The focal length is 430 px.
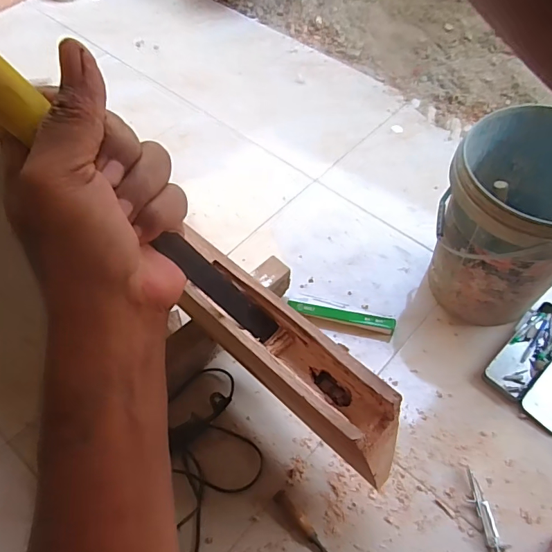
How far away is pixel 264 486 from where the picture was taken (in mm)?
819

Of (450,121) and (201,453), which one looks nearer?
(201,453)

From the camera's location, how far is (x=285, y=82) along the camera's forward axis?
1.559m

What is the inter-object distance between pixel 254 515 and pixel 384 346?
1.509 feet

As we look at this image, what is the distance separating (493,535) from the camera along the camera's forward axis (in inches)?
28.65

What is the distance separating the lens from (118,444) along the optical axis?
243 millimetres

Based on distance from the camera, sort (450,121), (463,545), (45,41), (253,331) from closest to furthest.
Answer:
(253,331)
(463,545)
(450,121)
(45,41)

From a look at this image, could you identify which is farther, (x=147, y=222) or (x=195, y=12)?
(x=195, y=12)

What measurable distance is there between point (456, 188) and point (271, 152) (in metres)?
0.694

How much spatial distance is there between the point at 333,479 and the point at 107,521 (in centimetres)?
66.4

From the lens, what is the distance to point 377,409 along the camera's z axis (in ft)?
0.819

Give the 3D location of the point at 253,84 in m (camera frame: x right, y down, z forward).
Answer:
(-0.064, -0.629, 1.560)

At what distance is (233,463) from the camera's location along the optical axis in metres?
0.849

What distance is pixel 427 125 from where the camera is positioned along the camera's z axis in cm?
141.4

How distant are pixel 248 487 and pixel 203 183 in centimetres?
84.2

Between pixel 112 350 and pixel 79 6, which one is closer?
pixel 112 350

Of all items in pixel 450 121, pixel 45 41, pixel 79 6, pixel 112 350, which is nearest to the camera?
pixel 112 350

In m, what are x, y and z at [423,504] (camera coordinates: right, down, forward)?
(0.289, 0.447, 0.779)

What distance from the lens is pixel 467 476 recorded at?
0.786 meters

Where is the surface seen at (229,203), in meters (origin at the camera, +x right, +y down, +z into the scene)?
(-0.122, -0.192, 1.255)

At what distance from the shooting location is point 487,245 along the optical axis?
785mm

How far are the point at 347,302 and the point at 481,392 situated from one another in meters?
0.360

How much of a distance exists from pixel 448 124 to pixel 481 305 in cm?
71.4
